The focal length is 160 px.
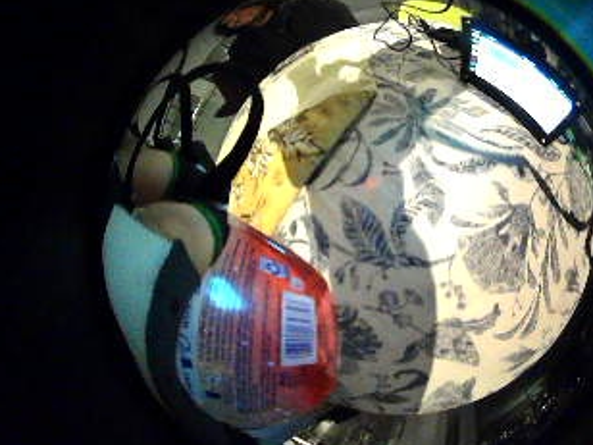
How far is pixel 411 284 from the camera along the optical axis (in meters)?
0.103

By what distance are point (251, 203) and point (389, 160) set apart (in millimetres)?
175

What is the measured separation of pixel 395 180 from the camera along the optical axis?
0.376 ft

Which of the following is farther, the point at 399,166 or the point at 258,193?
the point at 258,193

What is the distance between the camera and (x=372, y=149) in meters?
0.130

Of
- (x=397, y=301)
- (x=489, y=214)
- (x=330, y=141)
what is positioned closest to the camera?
(x=489, y=214)

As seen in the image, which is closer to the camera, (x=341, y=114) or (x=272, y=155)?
(x=341, y=114)

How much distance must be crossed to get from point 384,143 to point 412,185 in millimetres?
51

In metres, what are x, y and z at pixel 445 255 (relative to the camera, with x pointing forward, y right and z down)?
(0.083, 0.115, 0.027)

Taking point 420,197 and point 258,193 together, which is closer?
point 420,197

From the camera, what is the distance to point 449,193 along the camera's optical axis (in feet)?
0.262

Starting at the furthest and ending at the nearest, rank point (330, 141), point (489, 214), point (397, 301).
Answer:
1. point (330, 141)
2. point (397, 301)
3. point (489, 214)

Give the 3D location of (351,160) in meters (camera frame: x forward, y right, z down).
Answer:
(0.146, 0.052, -0.064)

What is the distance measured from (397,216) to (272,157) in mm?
161

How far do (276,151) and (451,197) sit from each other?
0.639ft

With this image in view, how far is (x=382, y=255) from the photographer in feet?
0.407

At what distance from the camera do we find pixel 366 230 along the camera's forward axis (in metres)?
0.135

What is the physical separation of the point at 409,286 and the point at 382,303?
0.031 meters

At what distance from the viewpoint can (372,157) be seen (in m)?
0.130

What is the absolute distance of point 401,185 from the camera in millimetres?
111

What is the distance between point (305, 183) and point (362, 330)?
17.8 centimetres

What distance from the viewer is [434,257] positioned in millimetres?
90

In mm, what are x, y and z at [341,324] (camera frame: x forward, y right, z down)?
(145, 41, 112)
